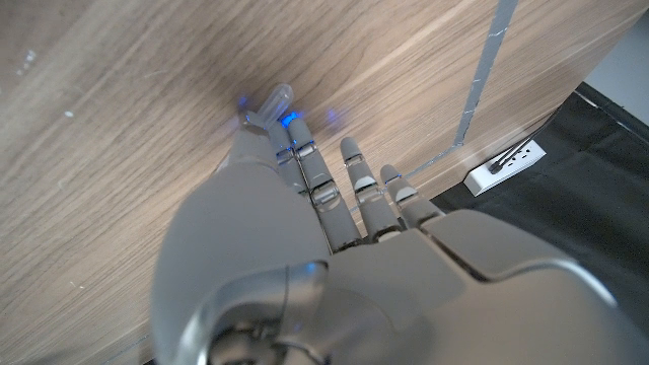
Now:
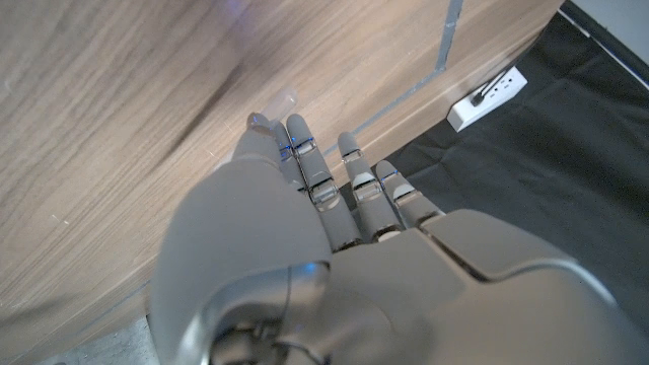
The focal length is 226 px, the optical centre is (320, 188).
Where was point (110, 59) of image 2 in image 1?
[153, 158]
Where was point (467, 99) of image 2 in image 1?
[485, 167]
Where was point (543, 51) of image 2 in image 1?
[561, 126]
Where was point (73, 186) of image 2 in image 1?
[96, 256]
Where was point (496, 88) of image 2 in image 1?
[514, 158]
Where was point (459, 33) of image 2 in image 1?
[477, 117]
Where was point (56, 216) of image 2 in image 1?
[73, 282]
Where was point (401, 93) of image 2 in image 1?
[419, 165]
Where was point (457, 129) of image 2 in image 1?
[475, 194]
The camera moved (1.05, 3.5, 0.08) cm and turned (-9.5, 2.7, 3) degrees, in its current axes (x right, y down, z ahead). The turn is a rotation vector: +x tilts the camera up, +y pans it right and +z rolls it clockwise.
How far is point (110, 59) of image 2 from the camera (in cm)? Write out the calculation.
In image 1: (153, 158)
Lens distortion: small, but non-square pixels can throw off triangulation
Depth ≈ 13.2 cm
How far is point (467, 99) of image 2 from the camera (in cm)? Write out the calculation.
In image 1: (485, 167)
Lens distortion: small, but non-square pixels can throw off triangulation
Depth ≈ 49.7 cm
